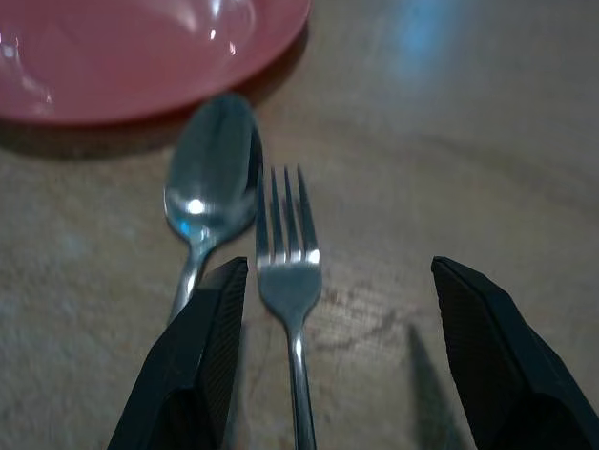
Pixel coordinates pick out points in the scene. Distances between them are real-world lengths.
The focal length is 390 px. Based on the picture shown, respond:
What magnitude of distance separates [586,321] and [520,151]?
77 millimetres

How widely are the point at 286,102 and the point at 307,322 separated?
11.1 centimetres

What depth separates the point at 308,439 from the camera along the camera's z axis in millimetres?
106

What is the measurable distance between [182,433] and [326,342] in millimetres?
63

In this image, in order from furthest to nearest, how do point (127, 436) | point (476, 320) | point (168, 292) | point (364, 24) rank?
point (364, 24) → point (168, 292) → point (476, 320) → point (127, 436)

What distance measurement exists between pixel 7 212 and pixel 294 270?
0.112 meters

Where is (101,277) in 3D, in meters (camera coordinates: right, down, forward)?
(-0.067, 0.018, 0.131)

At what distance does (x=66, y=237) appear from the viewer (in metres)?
0.140

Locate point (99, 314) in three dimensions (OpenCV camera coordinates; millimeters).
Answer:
(-64, 29, 124)

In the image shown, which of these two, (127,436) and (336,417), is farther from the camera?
(336,417)

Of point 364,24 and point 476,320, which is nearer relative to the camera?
point 476,320

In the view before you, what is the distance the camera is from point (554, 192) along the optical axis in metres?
0.158

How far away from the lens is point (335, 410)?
4.42 inches

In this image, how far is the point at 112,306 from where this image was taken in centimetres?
12.5

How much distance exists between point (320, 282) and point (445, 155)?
0.084 metres

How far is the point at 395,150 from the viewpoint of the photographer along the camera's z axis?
6.71 inches

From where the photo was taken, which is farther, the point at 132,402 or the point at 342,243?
the point at 342,243

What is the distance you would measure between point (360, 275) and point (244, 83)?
11.9 cm

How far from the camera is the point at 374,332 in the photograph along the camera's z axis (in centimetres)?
12.6

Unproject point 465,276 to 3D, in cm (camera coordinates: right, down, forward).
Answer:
(4.0, 1.2, 9.3)

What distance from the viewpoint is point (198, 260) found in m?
0.132

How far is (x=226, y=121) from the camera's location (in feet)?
0.494

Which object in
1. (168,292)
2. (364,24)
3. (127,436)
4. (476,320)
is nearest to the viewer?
(127,436)
